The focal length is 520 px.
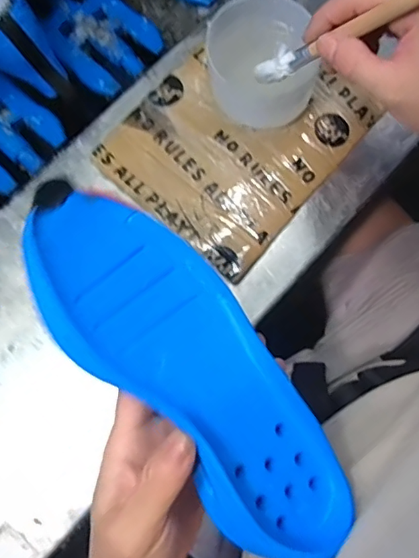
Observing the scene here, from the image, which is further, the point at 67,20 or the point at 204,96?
the point at 67,20

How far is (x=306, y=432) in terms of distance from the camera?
0.321 metres

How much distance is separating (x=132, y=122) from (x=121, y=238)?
21.0cm

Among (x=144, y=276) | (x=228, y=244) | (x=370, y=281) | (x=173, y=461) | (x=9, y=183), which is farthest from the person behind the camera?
(x=370, y=281)

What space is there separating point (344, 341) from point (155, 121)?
12.64 inches

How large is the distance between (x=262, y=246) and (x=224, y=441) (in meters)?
0.202

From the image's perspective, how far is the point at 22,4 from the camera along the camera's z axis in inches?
18.31

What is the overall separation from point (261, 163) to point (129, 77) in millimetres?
180

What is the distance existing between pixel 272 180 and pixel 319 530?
0.289 m

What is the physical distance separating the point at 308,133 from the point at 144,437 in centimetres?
30.9

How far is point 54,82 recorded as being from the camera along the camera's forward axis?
1.676 feet

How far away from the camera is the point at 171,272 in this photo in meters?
0.322

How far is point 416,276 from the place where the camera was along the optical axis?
59.3 cm

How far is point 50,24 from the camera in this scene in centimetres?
55.8

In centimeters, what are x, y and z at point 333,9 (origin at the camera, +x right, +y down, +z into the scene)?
(7.9, -17.3, 32.1)

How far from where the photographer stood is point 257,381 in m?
0.320

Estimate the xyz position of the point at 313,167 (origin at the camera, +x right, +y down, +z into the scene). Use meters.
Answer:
(0.097, -0.103, 0.470)

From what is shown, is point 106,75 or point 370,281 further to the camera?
point 370,281

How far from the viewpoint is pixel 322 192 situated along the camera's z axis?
18.60 inches

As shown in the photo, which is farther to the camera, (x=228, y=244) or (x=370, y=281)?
(x=370, y=281)

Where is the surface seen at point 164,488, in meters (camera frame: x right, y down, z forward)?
(-0.023, 0.113, 0.284)

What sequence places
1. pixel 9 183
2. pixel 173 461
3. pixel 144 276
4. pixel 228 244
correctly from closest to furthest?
pixel 173 461 < pixel 144 276 < pixel 228 244 < pixel 9 183

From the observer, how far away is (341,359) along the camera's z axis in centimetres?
57.6
